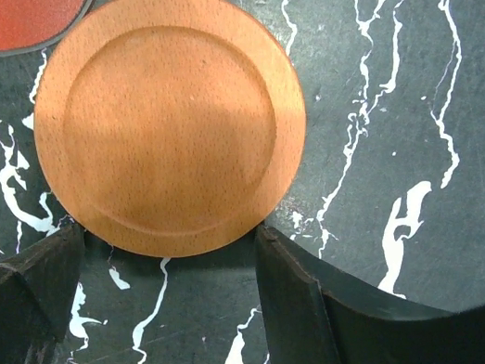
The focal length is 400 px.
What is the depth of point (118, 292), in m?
0.162
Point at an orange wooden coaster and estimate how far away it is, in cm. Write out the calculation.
Position in the image: (171, 117)
Opposite edges: (34, 123), (304, 123)
Span in pixels = 304 − 34 = 270 px
True span ≈ 8.7 cm
Distance from the camera = focal length × true span / span in pixels = 400 × 8.7 / 270 = 12.9 cm
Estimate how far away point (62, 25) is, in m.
0.125
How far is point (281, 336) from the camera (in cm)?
11.0
